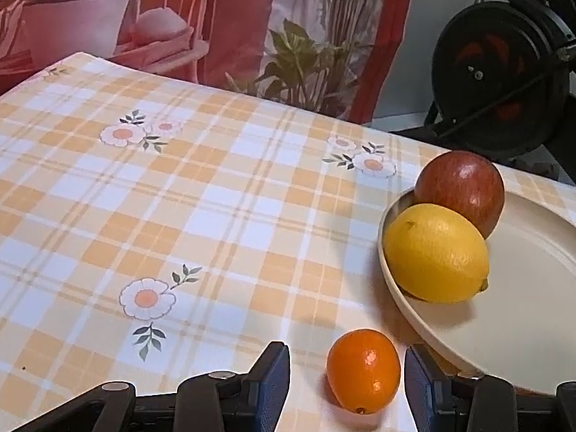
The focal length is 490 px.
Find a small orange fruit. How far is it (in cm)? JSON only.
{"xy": [362, 370], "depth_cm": 21.3}
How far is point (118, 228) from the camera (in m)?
0.281
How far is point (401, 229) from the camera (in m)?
0.270
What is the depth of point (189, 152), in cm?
36.1
